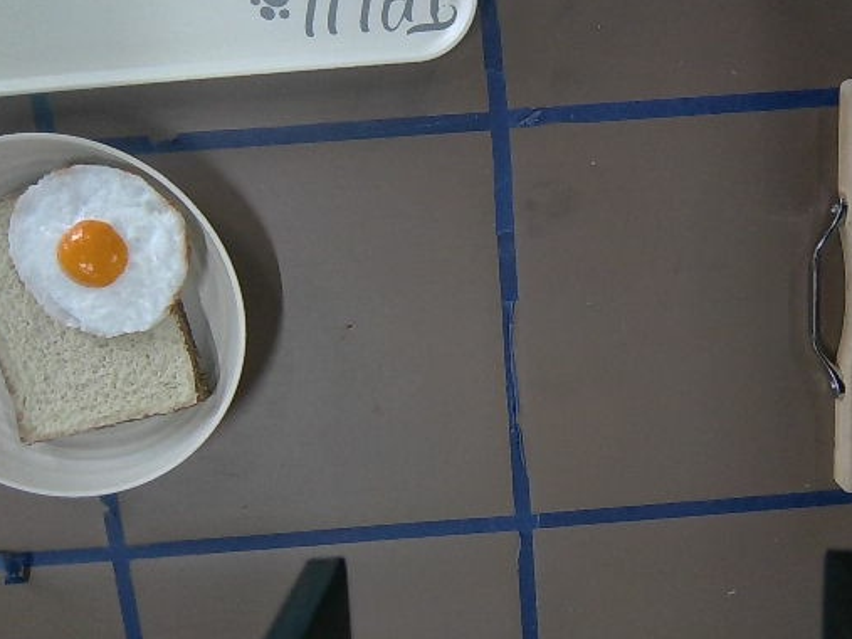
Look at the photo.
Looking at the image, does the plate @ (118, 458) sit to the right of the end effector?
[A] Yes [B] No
B
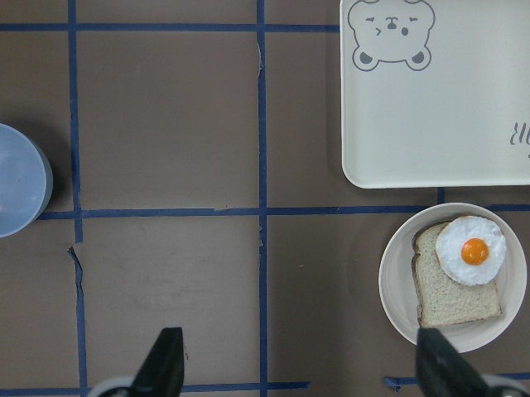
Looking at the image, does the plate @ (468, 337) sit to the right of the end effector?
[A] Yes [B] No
A
